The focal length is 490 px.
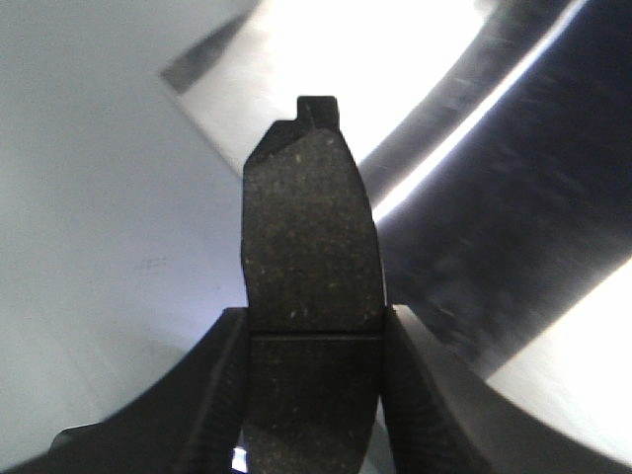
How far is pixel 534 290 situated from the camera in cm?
27.0

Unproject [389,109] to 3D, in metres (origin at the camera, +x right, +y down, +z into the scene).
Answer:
(0.053, -0.080, 0.347)

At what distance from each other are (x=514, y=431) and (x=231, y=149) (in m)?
0.299

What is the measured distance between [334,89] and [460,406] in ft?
1.015

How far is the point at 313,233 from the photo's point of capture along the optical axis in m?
0.117

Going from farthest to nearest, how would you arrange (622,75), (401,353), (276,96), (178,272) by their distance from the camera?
(178,272) → (276,96) → (622,75) → (401,353)

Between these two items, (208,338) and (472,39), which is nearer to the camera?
(208,338)

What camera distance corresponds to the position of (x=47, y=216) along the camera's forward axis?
3.469ft

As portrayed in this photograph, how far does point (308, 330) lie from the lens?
11.8 centimetres

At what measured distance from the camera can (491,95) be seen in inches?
12.13

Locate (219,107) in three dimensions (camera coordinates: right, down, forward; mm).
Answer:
(-70, -84, 360)

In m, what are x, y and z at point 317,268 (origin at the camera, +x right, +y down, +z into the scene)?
(0.001, 0.011, 0.117)

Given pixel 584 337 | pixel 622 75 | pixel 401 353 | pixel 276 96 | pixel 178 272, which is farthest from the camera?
pixel 178 272

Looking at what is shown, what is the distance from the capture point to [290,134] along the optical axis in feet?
0.396

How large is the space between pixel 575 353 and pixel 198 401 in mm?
239

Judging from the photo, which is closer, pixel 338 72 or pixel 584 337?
pixel 584 337

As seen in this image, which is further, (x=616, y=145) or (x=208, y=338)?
(x=616, y=145)

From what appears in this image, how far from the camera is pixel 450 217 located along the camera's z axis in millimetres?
309

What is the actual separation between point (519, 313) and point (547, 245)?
0.042 metres

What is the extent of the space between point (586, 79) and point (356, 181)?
0.819 feet

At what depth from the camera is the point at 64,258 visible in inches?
38.08

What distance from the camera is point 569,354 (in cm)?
25.6

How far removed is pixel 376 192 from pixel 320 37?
0.490 feet
